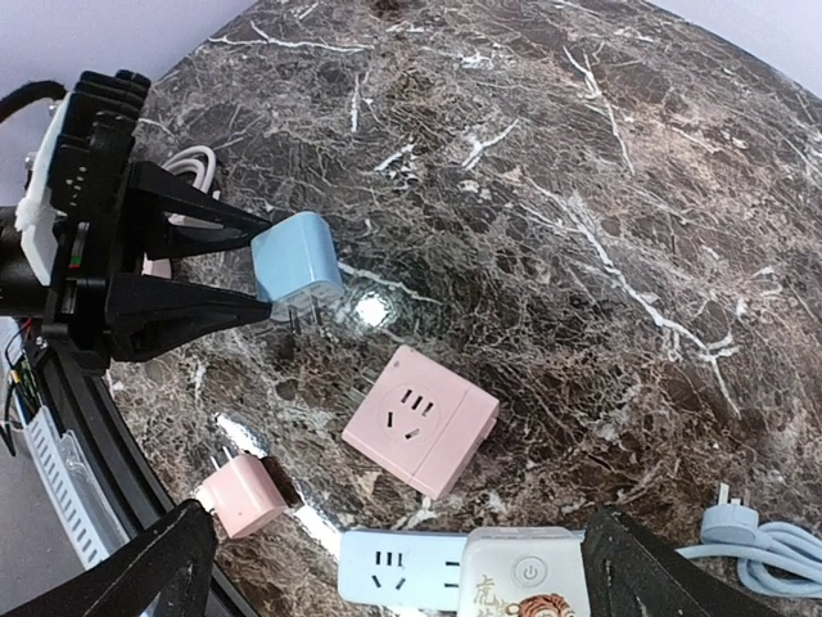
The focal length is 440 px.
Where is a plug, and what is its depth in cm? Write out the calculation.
Position in the image: (296, 264)
Endpoints: (283, 220), (305, 309)
Size in the image = sqrt((305 - 283)^2 + (309 - 220)^2) = 92 px
True size ≈ 4.7 cm
Distance from the camera = focal length * true size / size in the image = 440 * 4.7 / 92 = 22.5 cm
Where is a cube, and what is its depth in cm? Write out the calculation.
Position in the image: (421, 419)
Endpoints: (372, 388), (472, 455)
Size in the image = sqrt((472 - 372)^2 + (455 - 388)^2) = 120 px
True size ≈ 6.1 cm
Distance from the camera = focal length * true size / size in the image = 440 * 6.1 / 120 = 22.4 cm
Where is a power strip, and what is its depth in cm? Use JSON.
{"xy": [392, 566], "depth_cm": 21.5}
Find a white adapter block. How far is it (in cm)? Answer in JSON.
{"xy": [527, 579], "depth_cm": 15.1}
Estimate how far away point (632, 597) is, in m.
0.073
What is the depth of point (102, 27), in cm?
42.4
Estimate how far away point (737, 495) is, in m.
0.207
